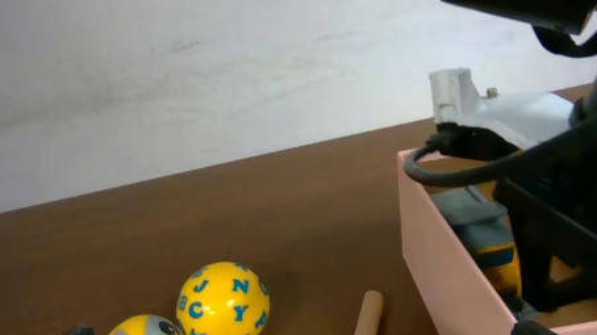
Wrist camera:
Q: Does the surface at (153, 109) fall at a range of less than 23 cm from the camera?
A: No
Q: Judge whether the surface at (109, 319) lies more than 15 cm away from the camera.
A: Yes
Q: what's the real distance the surface at (184, 141) to the surface at (450, 145)
A: 43.9 cm
Q: Taking the surface at (502, 185) as the reference, how far behind it is the surface at (54, 7) in depth?
A: 32.3 cm
Q: How far into the scene is the surface at (450, 145), counting from the camera?
A: 22.9 cm
Q: which is deeper the surface at (300, 293) or the surface at (184, 141)
A: The surface at (184, 141)
Q: how far is it the surface at (153, 109) to the surface at (109, 319)
A: 29.7 cm
